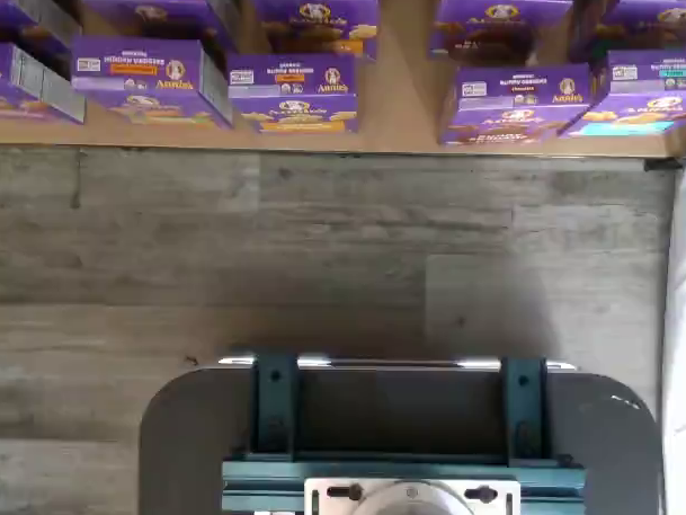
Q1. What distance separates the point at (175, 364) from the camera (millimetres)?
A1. Around 1010 millimetres.

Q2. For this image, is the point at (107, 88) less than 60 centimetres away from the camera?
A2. No.

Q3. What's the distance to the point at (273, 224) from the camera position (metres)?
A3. Around 1.003 metres.

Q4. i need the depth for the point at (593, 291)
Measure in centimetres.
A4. Around 97.8 centimetres.

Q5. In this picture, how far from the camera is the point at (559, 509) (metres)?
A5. Around 0.583 metres.

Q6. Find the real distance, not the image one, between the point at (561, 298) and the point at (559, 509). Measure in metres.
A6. Around 0.447 metres.

